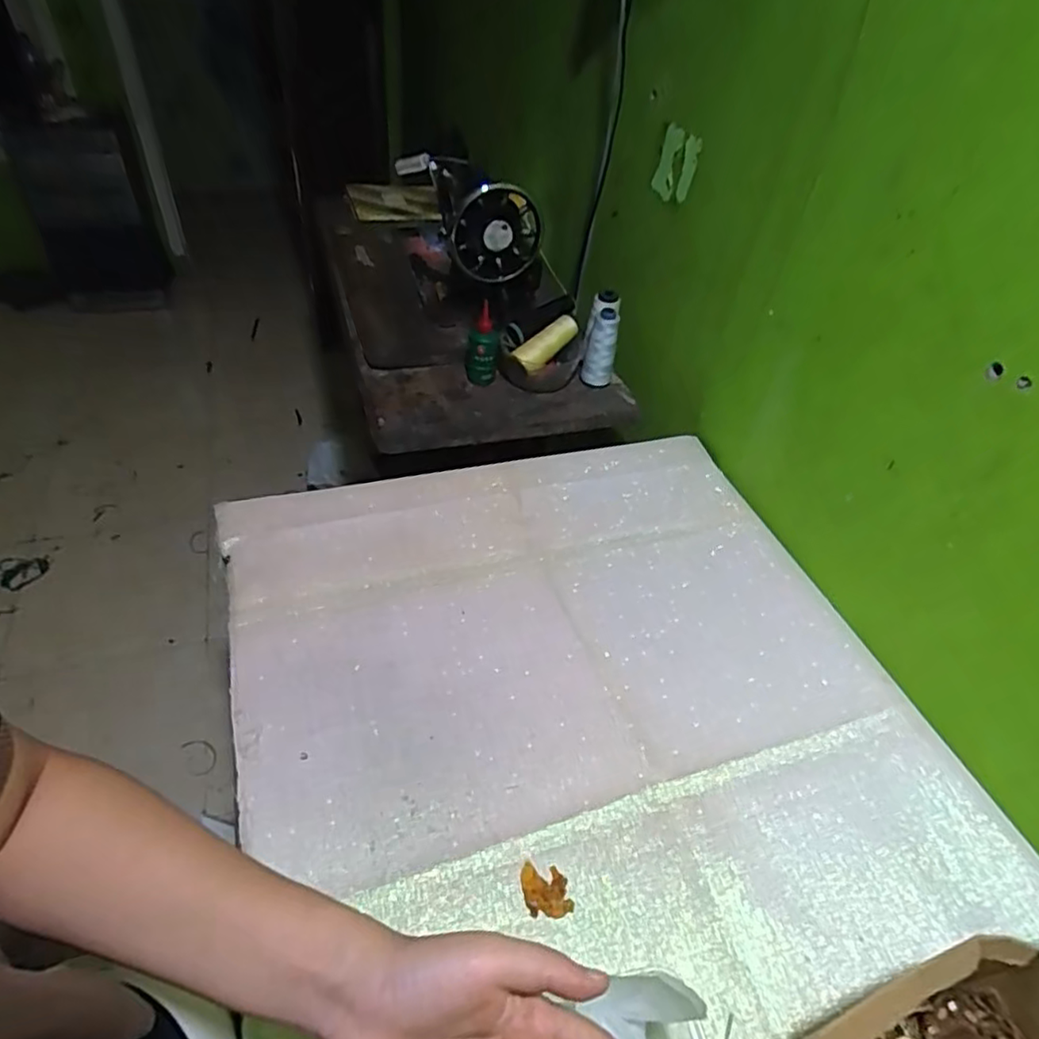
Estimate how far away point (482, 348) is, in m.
0.895
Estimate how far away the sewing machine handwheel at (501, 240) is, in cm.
91.9
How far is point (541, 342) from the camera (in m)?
0.907
